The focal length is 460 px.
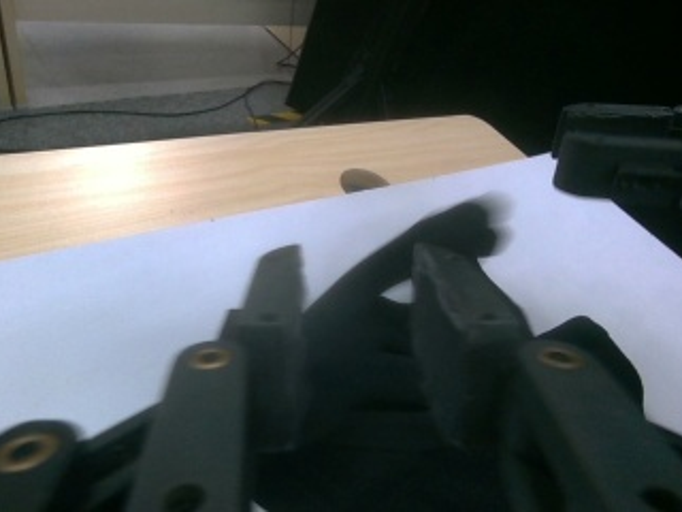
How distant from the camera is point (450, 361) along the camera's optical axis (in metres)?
0.078

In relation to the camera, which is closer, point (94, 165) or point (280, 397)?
point (280, 397)

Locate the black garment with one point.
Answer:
(457, 229)

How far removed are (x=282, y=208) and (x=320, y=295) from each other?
7.3 cm

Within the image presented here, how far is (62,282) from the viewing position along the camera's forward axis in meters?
0.206

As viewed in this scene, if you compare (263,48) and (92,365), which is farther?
(263,48)

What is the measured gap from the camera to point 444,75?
1320 millimetres

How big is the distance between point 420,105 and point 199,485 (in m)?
1.464

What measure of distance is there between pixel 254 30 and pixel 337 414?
2147 mm

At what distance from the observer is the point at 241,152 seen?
357 millimetres

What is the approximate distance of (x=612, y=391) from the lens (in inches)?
2.49

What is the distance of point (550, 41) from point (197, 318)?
3.839 feet

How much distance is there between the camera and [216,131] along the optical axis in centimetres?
145.8

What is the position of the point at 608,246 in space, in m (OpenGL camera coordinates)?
(0.231, 0.008, -0.413)

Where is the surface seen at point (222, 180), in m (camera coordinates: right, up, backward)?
(-0.085, 0.054, -0.327)

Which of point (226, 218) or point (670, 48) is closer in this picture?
point (226, 218)

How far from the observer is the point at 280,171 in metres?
0.357

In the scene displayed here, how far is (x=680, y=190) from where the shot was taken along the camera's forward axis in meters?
0.171
